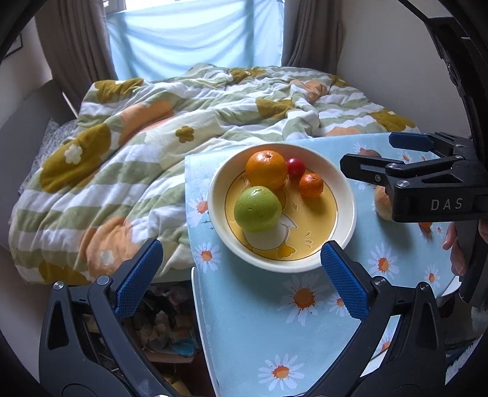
1. Looking through the camera, how would the green apple at <256, 208> have to move, left/right, up/down and forward/back, to end up at the red cherry tomato at <295, 164>?
6 cm to the right / 6 cm up / 7 cm forward.
2. Hey, can you tell me if the green apple is wider than 3 cm? (Y/N)
Y.
